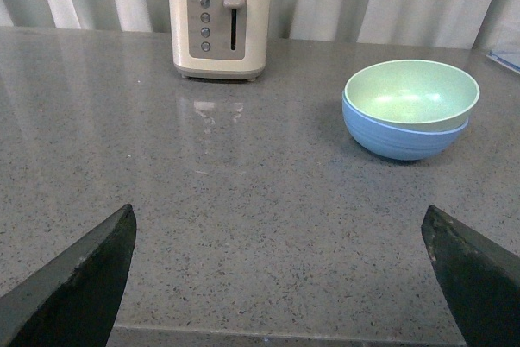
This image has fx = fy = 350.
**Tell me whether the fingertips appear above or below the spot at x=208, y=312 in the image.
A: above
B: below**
A: above

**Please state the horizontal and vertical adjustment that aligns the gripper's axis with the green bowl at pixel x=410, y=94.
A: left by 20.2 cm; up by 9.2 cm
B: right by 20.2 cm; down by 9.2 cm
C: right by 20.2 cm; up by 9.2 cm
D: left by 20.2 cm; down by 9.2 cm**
B: right by 20.2 cm; down by 9.2 cm

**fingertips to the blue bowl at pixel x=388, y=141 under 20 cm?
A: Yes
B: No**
B: No

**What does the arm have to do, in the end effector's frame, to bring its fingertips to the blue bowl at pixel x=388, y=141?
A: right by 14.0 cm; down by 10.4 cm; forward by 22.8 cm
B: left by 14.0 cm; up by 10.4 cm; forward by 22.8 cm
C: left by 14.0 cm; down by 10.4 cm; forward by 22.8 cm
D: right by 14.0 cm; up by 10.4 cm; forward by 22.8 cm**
A: right by 14.0 cm; down by 10.4 cm; forward by 22.8 cm

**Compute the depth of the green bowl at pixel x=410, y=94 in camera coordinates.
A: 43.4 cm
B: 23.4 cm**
A: 43.4 cm

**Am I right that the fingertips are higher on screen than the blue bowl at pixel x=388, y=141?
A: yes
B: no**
B: no

